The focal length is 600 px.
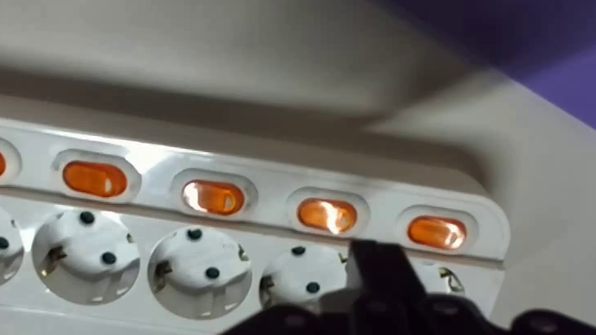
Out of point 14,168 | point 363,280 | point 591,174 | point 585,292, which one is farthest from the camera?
point 585,292

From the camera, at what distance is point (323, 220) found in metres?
0.221

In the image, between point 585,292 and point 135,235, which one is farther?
point 585,292

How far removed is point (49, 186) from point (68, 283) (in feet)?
0.139

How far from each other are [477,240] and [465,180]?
2.4cm

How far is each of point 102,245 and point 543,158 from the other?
0.186m

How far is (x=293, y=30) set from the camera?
231 millimetres

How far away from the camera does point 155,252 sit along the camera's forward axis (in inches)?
8.71

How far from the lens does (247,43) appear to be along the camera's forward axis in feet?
0.760

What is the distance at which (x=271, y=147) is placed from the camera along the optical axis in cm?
22.6

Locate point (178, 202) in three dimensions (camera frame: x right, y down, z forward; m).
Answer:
(-0.043, 0.013, 0.212)

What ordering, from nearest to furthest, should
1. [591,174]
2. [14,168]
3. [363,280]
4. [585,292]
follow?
1. [363,280]
2. [14,168]
3. [591,174]
4. [585,292]

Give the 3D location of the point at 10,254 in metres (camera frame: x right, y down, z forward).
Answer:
(-0.114, 0.034, 0.229)

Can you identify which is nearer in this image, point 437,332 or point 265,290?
point 437,332

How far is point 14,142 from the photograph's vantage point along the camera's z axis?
0.663ft

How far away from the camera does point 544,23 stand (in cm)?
23.8

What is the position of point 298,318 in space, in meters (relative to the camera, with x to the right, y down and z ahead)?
(0.000, 0.030, 0.118)

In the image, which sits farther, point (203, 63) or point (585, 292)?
point (585, 292)

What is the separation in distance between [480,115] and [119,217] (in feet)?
0.485

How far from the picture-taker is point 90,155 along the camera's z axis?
205 millimetres

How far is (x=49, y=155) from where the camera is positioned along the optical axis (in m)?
0.204

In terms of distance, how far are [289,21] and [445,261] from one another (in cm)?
10.9

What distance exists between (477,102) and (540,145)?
0.034 metres
